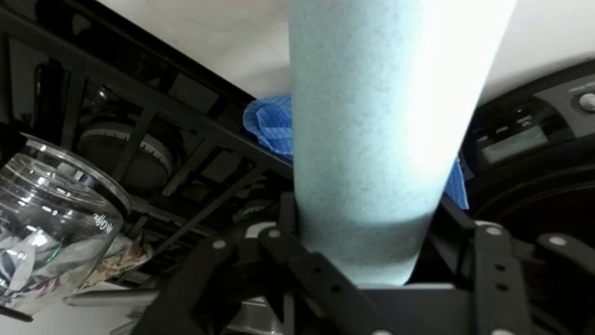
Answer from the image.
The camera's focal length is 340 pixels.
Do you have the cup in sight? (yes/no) yes
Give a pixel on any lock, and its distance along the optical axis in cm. I can't find the lock in this picture.
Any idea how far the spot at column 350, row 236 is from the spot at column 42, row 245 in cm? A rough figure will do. 29 cm
